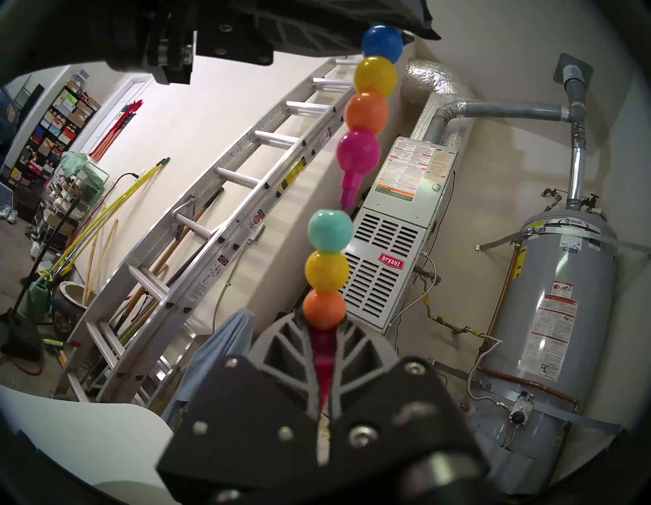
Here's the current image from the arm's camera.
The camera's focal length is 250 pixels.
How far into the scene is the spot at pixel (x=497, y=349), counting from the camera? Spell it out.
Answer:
Four feet
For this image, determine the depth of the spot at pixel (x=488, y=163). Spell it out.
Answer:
Six feet
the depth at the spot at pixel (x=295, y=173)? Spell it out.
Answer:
Four feet
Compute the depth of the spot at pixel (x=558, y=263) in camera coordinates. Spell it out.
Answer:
Three feet
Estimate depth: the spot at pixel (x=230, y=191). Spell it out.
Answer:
Five feet
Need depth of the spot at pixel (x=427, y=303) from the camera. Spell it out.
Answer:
Five feet
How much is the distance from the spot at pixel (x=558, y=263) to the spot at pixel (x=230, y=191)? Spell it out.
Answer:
Six feet
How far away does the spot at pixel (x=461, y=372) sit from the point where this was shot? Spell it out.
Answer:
Four feet
